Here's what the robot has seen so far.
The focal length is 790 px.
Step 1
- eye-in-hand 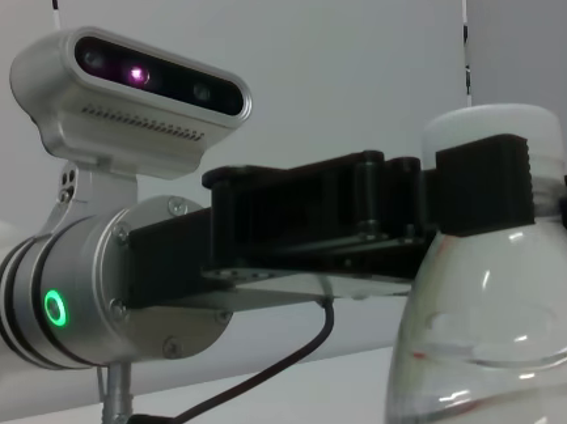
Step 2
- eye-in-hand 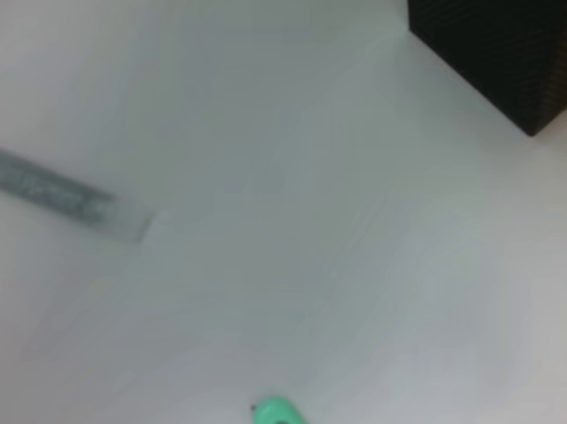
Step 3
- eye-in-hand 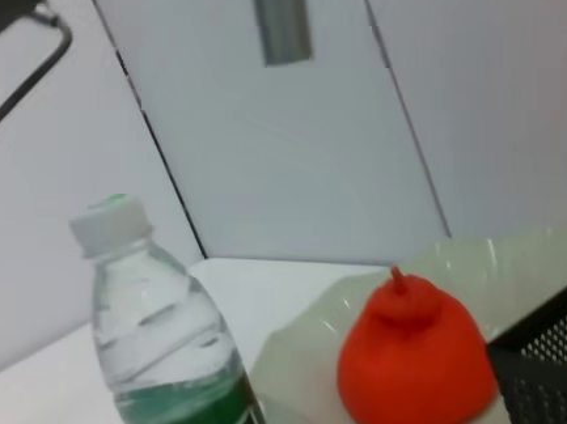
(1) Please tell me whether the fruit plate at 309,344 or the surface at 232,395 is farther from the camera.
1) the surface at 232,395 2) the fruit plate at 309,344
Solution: 2) the fruit plate at 309,344
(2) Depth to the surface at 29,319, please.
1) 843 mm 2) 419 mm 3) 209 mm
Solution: 1) 843 mm
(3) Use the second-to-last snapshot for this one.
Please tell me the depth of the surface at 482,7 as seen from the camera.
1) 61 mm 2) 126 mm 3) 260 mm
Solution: 3) 260 mm
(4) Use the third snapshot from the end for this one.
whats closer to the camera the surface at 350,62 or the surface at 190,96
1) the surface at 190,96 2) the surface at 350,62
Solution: 1) the surface at 190,96
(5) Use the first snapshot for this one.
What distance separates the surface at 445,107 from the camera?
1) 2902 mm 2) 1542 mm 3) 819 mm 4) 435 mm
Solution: 3) 819 mm
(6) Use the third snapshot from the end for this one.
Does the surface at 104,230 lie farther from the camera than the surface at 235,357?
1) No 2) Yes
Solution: 1) No
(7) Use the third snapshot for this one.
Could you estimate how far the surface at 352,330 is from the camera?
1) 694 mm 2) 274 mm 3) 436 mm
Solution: 3) 436 mm
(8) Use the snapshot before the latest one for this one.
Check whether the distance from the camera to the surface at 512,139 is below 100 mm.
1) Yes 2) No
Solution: 2) No
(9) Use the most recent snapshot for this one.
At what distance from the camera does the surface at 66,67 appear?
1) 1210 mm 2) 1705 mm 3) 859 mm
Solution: 3) 859 mm
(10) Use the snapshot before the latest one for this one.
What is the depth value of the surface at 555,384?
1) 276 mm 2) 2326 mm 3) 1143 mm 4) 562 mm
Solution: 1) 276 mm
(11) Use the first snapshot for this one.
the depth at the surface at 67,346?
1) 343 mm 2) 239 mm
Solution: 2) 239 mm
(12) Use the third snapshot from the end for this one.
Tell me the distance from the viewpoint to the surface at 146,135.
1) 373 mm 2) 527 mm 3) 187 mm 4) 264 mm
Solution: 4) 264 mm
